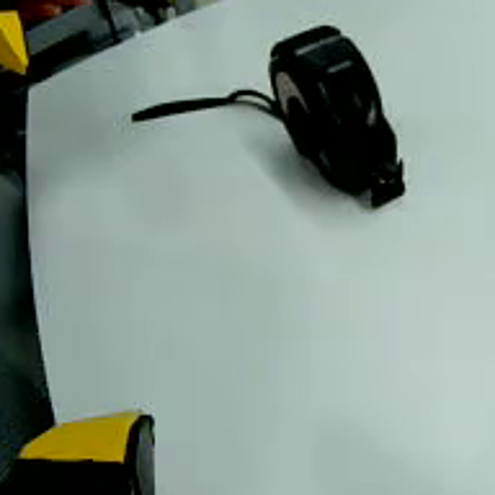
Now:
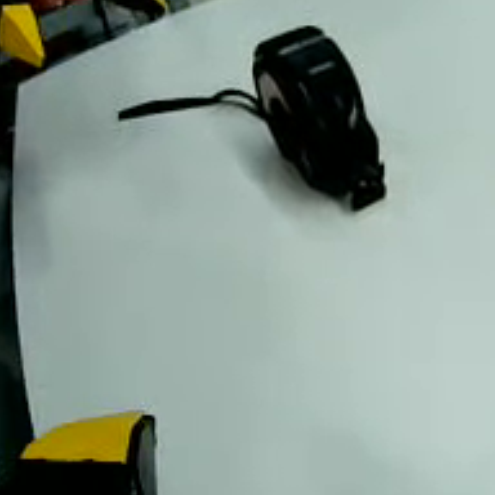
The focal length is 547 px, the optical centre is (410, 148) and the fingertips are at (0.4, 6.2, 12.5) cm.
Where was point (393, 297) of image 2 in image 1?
[411, 292]
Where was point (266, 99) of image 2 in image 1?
[284, 98]
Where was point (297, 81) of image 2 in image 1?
[316, 80]
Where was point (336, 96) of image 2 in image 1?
[355, 95]
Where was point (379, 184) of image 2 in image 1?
[398, 181]
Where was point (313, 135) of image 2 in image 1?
[330, 133]
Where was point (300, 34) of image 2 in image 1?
[317, 34]
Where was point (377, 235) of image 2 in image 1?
[392, 231]
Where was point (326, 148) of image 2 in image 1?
[343, 146]
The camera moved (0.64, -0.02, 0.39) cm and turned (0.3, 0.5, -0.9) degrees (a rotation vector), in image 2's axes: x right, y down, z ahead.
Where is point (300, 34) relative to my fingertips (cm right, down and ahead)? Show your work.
In image 1: (317, 34)
Lens distortion: too large to triangulate
Estimated depth ≈ 32.5 cm
Right of the camera ≈ -6.7 cm
Down from the camera ≈ -7.0 cm
From the fingertips = (right, down, depth) - fingertips = (-6.7, -7.0, 32.5) - (0.4, 6.2, 12.5) = (-7.1, -13.2, 20.0) cm
Between the fingers? no
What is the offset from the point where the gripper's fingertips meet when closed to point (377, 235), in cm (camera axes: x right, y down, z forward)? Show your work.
In image 1: (392, 231)
Lens distortion: small
Corrected for the turn = (392, 231) rotated by (-0.3, -0.5, 0.9) degrees = (386, 234)
Disparity in x = 386 - 377 = 9 px, too small to triangulate
Estimated depth ≈ 28.8 cm
Right of the camera = (x - centre x) * depth / focal length = (377 - 410) * 28.8 / 547 = -1.7 cm
Down from the camera = (y - centre y) * depth / focal length = (235 - 148) * 28.8 / 547 = 4.6 cm
From the fingertips = (right, down, depth) - fingertips = (-1.7, 4.6, 28.8) - (0.4, 6.2, 12.5) = (-2.1, -1.6, 16.3) cm
Between the fingers? no
